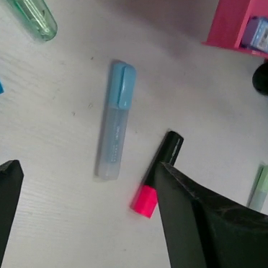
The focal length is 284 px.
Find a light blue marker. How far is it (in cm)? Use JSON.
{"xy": [115, 130], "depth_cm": 28.1}
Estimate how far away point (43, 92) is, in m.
0.248
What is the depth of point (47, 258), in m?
0.275
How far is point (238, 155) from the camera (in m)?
0.434
